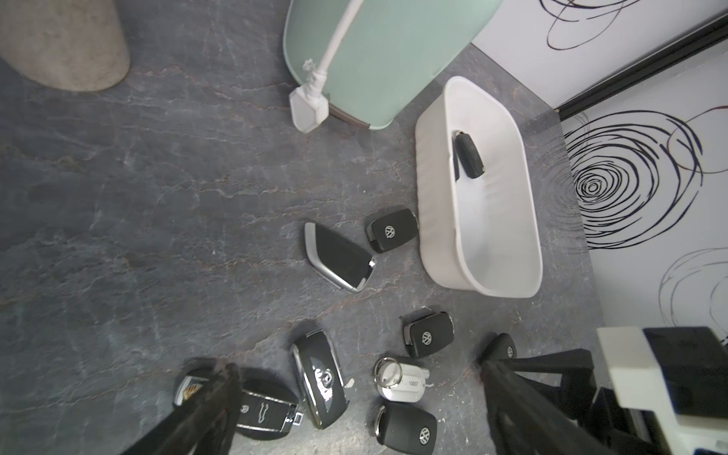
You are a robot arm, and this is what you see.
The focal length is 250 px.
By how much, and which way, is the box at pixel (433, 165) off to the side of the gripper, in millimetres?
Right by 83 mm
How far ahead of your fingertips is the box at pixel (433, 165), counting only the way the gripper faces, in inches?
9.1 in
